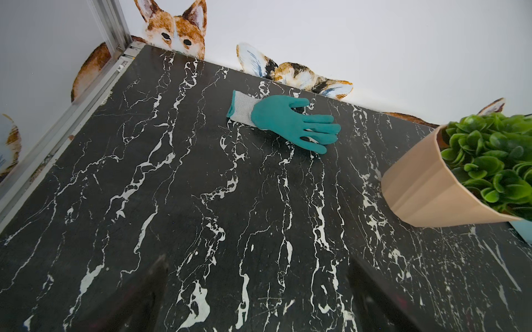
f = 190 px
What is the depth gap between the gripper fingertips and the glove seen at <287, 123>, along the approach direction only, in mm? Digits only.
284
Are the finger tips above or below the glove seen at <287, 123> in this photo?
below
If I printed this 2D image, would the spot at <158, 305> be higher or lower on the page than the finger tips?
lower
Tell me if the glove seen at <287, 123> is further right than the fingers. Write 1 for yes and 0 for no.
1
